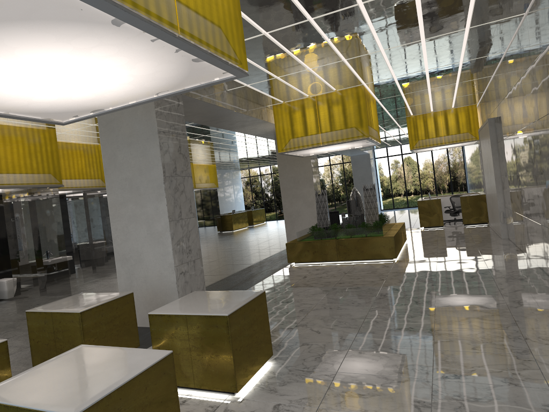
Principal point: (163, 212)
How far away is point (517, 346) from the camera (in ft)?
22.2

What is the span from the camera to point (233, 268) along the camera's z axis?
1800 centimetres

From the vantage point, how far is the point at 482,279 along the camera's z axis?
11.2 metres

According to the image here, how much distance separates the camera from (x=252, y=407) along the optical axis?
584cm

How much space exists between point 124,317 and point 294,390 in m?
3.39

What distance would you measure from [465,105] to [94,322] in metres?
22.7

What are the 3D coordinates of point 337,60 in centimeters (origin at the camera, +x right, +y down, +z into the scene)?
(450, -392, 1179)

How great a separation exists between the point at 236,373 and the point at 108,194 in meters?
5.85

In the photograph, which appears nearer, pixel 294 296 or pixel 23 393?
pixel 23 393

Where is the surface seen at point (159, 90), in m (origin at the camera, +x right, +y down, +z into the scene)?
(-0.04, -1.55, 5.81)

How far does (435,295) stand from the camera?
10219 mm

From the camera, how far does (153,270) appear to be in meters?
10.3

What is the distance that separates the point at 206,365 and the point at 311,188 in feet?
56.3

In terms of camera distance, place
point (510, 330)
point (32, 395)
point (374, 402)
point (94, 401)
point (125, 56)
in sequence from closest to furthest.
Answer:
point (94, 401)
point (32, 395)
point (125, 56)
point (374, 402)
point (510, 330)

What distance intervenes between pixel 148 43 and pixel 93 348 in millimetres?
3357

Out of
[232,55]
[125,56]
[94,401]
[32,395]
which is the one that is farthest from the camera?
[232,55]

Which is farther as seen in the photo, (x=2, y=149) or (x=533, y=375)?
(x=2, y=149)

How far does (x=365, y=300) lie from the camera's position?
10530 millimetres

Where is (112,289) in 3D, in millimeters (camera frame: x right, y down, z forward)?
(-1825, 2747, 16454)

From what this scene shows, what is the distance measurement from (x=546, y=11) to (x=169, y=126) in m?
7.34

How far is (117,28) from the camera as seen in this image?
372 centimetres

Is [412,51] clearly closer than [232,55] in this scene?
No

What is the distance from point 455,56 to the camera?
12789 millimetres
